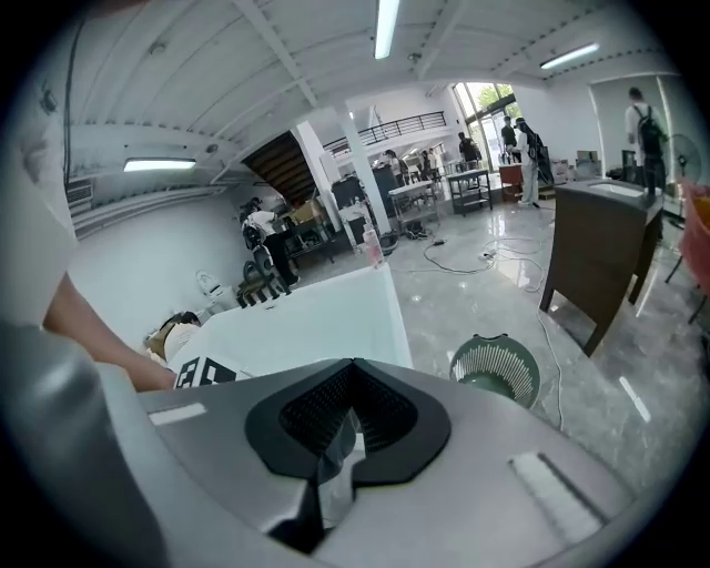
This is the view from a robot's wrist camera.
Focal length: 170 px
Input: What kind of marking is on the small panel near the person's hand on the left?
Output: It has a black and white pattern of blocky, square shapes.
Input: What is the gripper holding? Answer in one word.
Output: Nothing
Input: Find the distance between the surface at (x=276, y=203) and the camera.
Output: 3.32 meters
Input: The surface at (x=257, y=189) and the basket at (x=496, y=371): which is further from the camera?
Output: the surface at (x=257, y=189)
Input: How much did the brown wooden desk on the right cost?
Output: I can't tell what the desk cost from a photo.
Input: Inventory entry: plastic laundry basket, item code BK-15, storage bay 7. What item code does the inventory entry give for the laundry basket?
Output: The inventory entry gives the item code BK-15.
